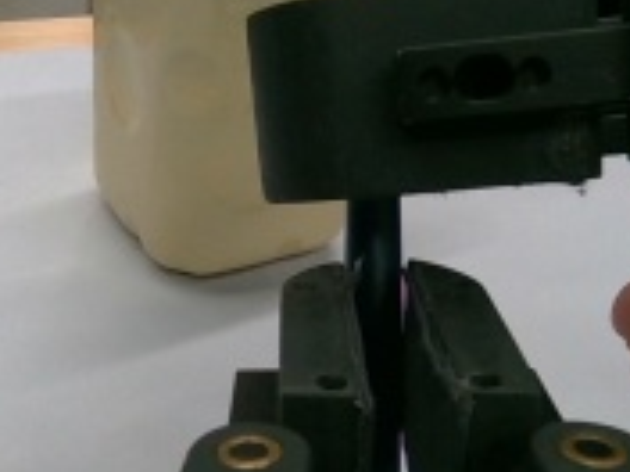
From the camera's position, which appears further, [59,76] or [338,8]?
[59,76]

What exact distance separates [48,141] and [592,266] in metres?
0.241

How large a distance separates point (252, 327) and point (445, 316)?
0.602 ft

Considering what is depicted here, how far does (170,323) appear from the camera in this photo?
25.6cm

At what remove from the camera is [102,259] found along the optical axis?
0.910 ft

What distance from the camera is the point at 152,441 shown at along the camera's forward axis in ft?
0.698

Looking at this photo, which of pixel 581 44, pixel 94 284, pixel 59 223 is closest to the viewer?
pixel 581 44

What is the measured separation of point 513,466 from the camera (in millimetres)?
71

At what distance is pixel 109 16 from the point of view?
0.824ft

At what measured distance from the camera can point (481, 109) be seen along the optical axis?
74 mm

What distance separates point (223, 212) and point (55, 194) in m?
0.090

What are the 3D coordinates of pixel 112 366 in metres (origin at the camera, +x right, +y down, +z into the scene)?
(-0.062, 0.040, 0.234)

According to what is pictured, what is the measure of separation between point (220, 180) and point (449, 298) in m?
0.168

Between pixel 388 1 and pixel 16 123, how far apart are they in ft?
1.019

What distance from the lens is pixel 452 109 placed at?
7.4 centimetres

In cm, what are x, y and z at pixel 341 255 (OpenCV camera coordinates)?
(1.0, 0.8, 30.7)

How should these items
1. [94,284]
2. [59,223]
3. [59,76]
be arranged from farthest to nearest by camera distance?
[59,76]
[59,223]
[94,284]

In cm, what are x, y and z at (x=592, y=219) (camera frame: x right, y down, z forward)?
(13.0, -0.7, 36.7)

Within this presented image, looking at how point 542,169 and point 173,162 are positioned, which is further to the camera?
point 173,162

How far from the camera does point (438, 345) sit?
80 millimetres

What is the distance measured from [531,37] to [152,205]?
7.97 inches

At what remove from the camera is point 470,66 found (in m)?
0.074
